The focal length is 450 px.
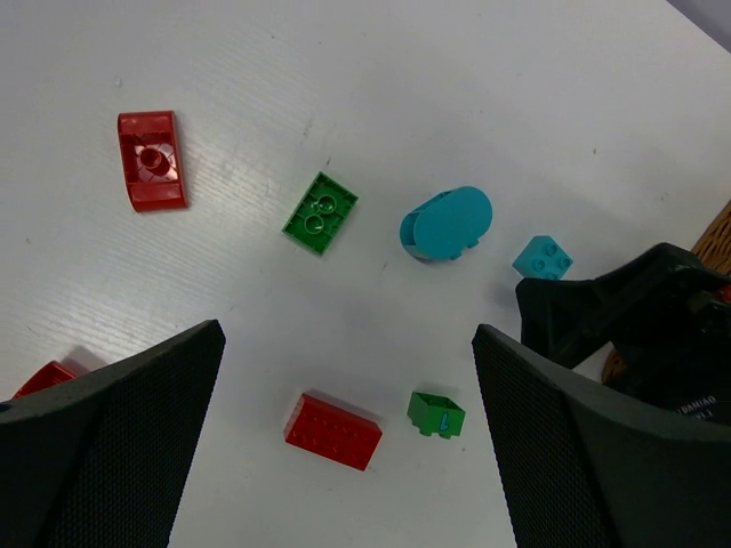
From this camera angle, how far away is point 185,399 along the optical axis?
12.1cm

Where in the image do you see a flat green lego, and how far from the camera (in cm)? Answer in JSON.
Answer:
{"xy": [321, 212], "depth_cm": 29.7}

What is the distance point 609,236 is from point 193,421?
0.363 metres

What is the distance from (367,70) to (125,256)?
20.8 centimetres

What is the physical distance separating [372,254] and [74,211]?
0.197m

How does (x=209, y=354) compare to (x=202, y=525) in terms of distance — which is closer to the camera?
(x=209, y=354)

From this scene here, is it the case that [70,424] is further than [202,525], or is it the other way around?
[202,525]

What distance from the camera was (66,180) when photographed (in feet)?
0.912

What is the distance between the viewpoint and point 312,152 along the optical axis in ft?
1.023

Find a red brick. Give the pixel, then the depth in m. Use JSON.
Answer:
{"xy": [332, 430], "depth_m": 0.313}

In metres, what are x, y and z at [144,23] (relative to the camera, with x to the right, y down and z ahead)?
(-0.139, -0.161, 0.281)

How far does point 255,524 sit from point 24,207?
10.41 inches

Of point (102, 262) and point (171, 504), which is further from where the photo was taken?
point (102, 262)

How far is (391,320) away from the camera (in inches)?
13.19

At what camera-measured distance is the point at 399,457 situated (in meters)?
0.346

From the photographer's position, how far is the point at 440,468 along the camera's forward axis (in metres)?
0.355

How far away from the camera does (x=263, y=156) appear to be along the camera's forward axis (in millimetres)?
305

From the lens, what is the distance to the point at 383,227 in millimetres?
328

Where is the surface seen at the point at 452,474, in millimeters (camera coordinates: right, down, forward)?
(72, 159, 358)
